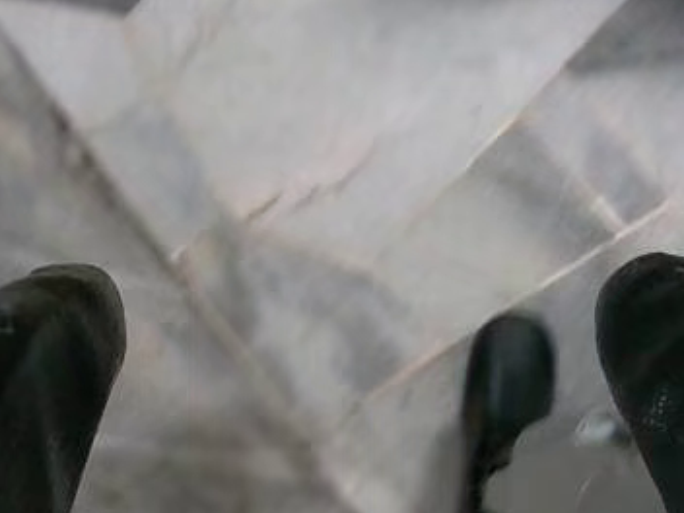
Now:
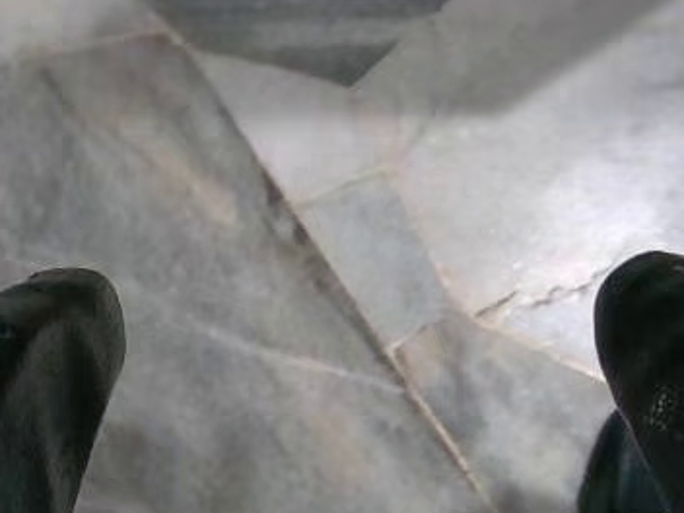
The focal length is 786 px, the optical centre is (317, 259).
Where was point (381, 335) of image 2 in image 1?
[164, 244]
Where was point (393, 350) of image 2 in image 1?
[175, 258]
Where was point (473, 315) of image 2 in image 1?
[243, 219]
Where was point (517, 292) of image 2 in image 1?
[282, 194]
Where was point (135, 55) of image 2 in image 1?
out of view
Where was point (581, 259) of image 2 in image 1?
[337, 158]
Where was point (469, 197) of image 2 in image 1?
[235, 110]
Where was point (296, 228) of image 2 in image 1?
[84, 153]
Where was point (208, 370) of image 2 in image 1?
hidden
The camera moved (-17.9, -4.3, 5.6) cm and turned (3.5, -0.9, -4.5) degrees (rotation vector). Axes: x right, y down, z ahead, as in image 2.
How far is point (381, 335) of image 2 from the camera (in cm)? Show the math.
Same point in image 1: (164, 244)
Lens distortion: small
With the camera's turn undone = (164, 244) rotated by (-3.5, 0.9, 4.5) degrees = (176, 281)
Parallax in x = 176 - 381 = -205 px
Pixels from centre = 176 - 317 = -141 px
Depth = (focal length * move right - pixels from centre * move ahead) / parallax = (786 * (-17.9) - (-141) * 5.6) / (-205) = (-14069.4 - (-789.6)) / (-205) = -13279.8 / (-205) = 64.8 cm
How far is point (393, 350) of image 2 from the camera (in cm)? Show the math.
Same point in image 1: (175, 258)
Lens distortion: small
With the camera's turn undone = (175, 258) rotated by (-3.5, 0.9, 4.5) degrees = (186, 295)
Parallax in x = 186 - 393 = -207 px
Pixels from centre = 186 - 317 = -131 px
Depth = (focal length * move right - pixels from centre * move ahead) / parallax = (786 * (-17.9) - (-131) * 5.6) / (-207) = (-14069.4 - (-733.6)) / (-207) = -13335.8 / (-207) = 64.4 cm
